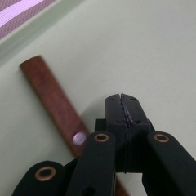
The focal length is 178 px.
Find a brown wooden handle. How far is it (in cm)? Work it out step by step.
Pixel: (54, 98)
Edges: (46, 111), (67, 98)
Size in the image = √((67 − 46)² + (111 − 98)²) = 25 px
Actual size ≈ 1.5 cm
Depth = focal length × actual size ÷ size in the image = 178 × 1.5 ÷ 25 = 10.7 cm
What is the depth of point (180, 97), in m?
0.13
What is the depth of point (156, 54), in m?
0.14
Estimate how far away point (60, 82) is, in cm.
12.1
